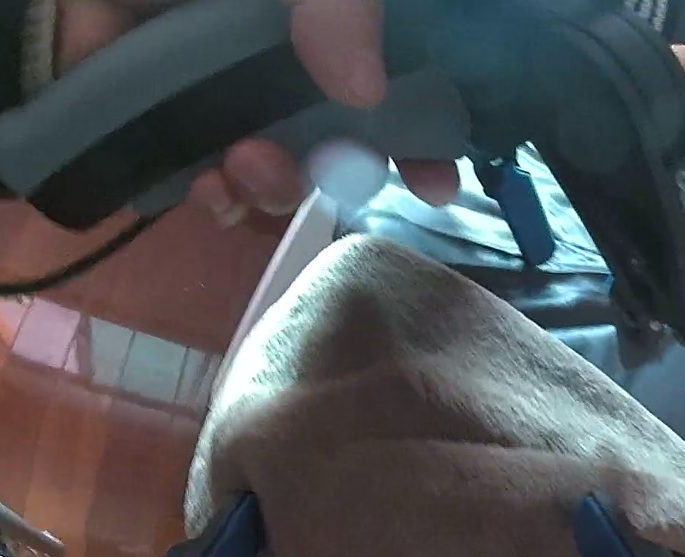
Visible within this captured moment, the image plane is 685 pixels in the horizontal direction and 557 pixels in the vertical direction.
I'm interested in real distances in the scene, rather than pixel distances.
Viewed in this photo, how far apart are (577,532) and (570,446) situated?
22mm

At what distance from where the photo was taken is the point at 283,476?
0.097 metres

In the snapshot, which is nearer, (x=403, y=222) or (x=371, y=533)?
(x=371, y=533)

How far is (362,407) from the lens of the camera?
0.336ft

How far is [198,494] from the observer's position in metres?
0.106

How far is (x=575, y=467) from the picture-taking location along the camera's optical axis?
0.091 meters

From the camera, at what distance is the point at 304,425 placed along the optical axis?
100 mm

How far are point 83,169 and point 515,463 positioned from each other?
0.361ft

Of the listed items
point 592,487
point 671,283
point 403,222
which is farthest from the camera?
point 403,222

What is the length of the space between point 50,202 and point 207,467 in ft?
0.245

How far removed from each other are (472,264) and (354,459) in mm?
102

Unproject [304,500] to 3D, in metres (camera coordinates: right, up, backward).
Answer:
(-0.010, -0.049, -0.095)

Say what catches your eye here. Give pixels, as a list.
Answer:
- floor (77, 385)

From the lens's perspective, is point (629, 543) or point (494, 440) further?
point (494, 440)

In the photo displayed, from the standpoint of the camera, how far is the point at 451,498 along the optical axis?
0.296 feet

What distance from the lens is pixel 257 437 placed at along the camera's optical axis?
100mm

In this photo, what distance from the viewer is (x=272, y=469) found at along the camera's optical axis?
0.098 metres

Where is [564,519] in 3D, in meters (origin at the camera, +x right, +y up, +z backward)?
(0.051, -0.055, -0.086)
